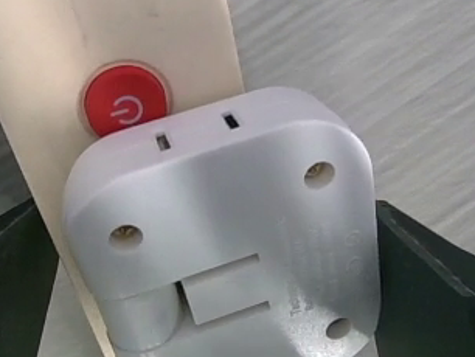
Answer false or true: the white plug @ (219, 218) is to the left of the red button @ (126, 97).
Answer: false
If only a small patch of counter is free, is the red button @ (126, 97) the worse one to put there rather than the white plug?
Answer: no
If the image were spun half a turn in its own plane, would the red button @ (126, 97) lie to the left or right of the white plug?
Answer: right
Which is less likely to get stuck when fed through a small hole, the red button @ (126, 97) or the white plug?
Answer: the red button
